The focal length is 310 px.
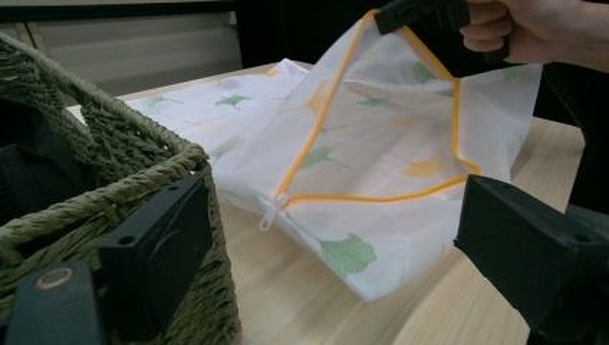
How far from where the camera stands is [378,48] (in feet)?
1.12

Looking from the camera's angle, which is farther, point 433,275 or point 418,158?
point 418,158

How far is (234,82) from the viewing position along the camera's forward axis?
58.5cm

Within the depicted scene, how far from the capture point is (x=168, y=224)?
7.1 cm

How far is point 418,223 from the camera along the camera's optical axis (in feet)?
0.85

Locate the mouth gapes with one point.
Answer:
[374, 144]

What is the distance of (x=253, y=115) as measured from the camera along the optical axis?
0.46 m

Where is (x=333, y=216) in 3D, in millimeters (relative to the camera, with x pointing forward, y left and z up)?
(262, -24, -36)

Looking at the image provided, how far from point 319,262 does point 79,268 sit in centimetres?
18.1

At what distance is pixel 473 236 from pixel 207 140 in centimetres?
34.9

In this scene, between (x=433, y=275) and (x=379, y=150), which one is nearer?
(x=433, y=275)

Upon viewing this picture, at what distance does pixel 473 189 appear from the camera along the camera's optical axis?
9.1 centimetres

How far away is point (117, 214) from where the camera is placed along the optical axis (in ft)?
0.31

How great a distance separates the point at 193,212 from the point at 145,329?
1.17 inches

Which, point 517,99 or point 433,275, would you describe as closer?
point 433,275

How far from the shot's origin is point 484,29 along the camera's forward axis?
304 mm

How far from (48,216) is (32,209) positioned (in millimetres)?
79

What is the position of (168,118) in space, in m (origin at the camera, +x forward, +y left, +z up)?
(0.444, 0.194, 0.077)
